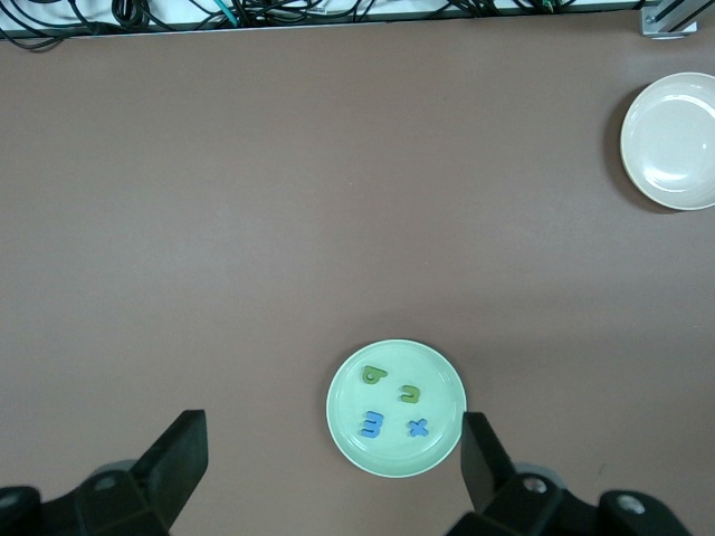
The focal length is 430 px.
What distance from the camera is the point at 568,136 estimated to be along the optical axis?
645 mm

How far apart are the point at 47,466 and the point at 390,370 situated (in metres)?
0.526

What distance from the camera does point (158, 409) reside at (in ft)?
2.089

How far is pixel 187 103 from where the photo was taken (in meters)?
0.633

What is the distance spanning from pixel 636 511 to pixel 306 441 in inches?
23.64

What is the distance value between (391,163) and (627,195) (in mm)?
359

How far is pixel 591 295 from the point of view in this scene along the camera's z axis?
64.7 centimetres

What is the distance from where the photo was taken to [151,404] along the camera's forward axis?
2.089 feet

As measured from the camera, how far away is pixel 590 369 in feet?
2.124

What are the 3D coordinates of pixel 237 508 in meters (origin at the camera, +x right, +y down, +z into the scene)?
(-0.185, 0.352, 0.641)

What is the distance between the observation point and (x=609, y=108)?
2.119ft

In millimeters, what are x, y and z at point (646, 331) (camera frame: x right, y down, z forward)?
(431, 88, 649)

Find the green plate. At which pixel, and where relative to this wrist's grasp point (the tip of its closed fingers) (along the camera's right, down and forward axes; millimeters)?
[397,458], offset (63, 211, 470)

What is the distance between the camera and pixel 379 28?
638mm

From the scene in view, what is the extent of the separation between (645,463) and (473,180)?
0.502 m
